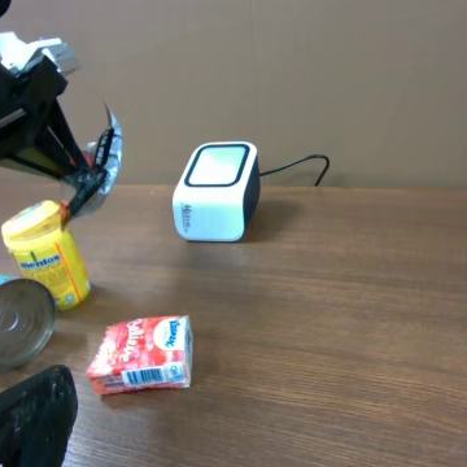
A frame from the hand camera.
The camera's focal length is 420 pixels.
[request] Please, the length of the yellow container (centimetres)? Roughly is fine. Return JSON.
[reply] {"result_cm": 10}
